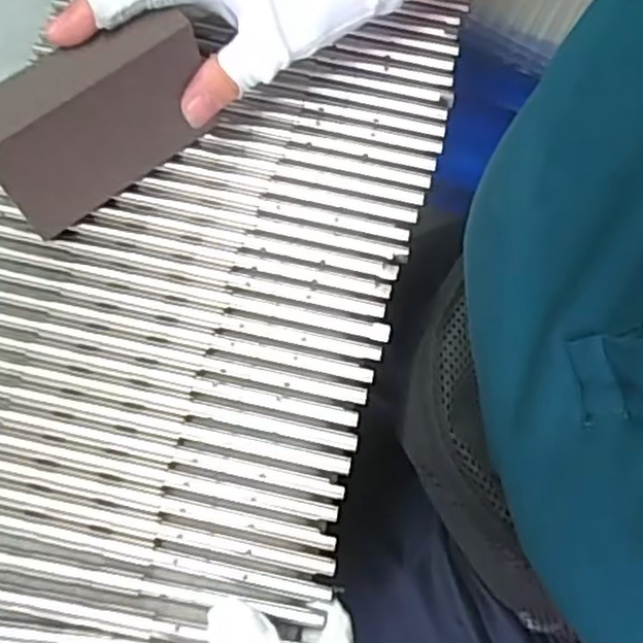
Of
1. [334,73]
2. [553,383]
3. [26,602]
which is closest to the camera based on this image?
[553,383]

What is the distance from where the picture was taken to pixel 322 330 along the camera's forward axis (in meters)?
0.338

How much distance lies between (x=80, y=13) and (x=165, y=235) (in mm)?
102

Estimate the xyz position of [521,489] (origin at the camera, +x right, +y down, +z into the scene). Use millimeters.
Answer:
(66, 54, 246)

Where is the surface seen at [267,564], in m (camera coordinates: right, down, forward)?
(-0.020, 0.095, 0.311)

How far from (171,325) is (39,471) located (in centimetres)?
7.9

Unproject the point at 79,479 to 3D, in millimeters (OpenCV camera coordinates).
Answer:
(-97, 63, 323)

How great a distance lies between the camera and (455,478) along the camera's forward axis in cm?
38.6

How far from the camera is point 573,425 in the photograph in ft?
0.740

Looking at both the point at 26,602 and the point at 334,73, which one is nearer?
the point at 26,602

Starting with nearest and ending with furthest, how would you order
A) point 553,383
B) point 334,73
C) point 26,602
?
point 553,383, point 26,602, point 334,73

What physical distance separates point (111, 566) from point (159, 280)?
120mm

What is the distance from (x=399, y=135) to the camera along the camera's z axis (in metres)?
0.366

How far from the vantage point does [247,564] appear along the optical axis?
0.311m

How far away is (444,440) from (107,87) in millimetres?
227

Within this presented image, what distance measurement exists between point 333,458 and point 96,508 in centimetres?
9.7

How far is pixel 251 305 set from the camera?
0.343 m

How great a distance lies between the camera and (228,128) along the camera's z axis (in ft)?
1.217

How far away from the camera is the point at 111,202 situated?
14.19 inches

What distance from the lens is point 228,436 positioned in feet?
1.073

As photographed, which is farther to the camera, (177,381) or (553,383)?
(177,381)

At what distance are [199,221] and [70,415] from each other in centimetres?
10.2
